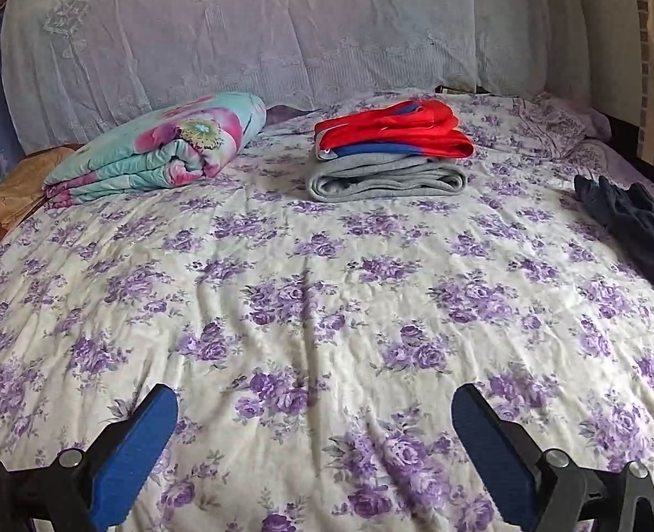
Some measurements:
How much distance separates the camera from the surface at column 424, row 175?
Somewhere near 46.3cm.
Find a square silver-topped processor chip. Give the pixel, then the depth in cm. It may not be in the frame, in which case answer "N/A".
N/A
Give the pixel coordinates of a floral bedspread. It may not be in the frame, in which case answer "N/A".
column 289, row 292
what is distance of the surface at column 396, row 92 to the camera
It's roughly 77.7cm from the lens.
